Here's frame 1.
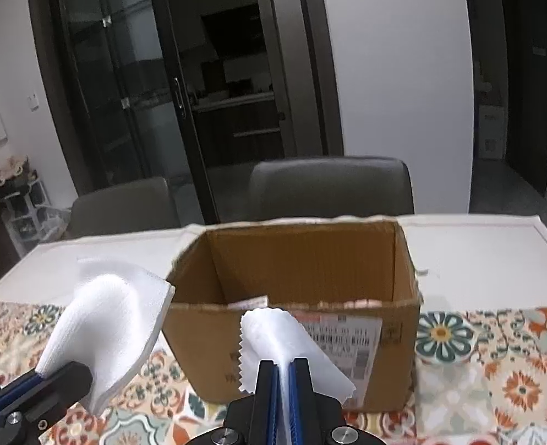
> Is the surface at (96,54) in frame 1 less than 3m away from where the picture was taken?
Yep.
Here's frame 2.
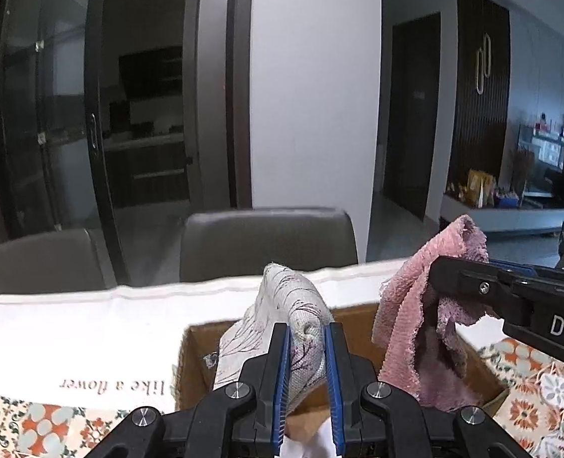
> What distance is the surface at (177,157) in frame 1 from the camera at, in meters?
Somewhere near 1.75m.
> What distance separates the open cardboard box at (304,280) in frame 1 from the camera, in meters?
0.40m or so.
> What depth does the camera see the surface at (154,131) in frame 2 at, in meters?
Close to 3.15m.
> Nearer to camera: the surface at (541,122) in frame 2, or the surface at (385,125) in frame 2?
Going with the surface at (541,122) in frame 2.
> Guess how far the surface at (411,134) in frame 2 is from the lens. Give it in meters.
Roughly 2.84m from the viewpoint.
